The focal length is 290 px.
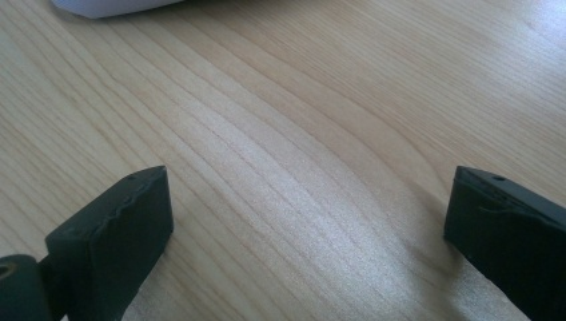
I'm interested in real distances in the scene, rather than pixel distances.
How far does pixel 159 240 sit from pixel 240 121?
56 mm

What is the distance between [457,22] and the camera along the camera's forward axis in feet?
0.469

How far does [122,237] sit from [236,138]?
0.059 metres

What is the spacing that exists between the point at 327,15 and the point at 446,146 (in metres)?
0.086

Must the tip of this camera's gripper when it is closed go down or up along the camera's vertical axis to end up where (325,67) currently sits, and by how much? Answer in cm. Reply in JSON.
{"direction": "up", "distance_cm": 4.8}

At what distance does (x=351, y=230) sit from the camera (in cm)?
9.6

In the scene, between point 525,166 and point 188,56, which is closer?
point 525,166

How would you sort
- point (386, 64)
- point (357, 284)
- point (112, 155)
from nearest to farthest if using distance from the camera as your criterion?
point (357, 284), point (112, 155), point (386, 64)

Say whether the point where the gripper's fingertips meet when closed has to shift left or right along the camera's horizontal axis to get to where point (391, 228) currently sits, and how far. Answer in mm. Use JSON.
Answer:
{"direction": "right", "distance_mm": 28}

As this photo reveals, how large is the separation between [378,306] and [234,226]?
0.167 feet

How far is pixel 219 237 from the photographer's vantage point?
0.095 meters

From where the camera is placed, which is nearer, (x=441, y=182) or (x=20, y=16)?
(x=441, y=182)

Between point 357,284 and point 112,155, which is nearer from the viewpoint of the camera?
point 357,284

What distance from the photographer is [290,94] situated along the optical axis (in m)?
0.123

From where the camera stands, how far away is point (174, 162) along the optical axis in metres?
0.108

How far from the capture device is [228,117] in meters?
0.117

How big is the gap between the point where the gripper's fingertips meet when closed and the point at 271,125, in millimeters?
24

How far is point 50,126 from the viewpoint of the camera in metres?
0.116

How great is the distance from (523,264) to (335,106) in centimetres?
7.9

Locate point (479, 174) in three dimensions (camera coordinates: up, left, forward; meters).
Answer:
(-0.004, -0.051, 0.075)

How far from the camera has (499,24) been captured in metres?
0.142

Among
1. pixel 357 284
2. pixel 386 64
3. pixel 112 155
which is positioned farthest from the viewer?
pixel 386 64

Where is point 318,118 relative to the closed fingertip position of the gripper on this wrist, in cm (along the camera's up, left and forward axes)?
(2.3, -0.6, 0.4)

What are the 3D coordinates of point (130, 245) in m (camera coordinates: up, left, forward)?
(-0.019, 0.035, 0.066)

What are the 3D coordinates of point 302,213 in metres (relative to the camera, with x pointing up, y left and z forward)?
(-0.018, -0.007, 0.099)

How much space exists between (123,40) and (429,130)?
0.144m

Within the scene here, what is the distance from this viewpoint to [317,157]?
109mm
